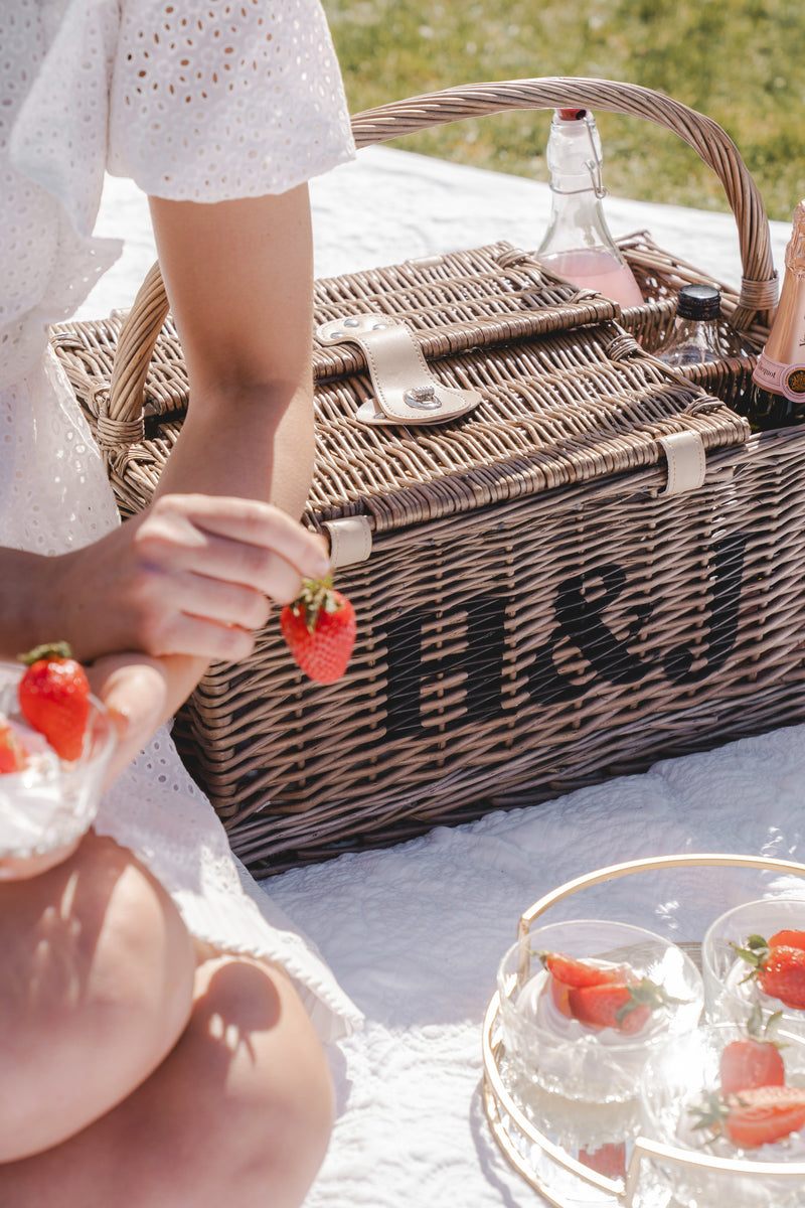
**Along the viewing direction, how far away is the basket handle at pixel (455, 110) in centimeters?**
That's 121.4 centimeters.

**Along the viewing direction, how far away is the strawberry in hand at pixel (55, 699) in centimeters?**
Estimated at 83.9 centimeters.

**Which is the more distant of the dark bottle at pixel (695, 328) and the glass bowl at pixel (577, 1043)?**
The dark bottle is deeper.

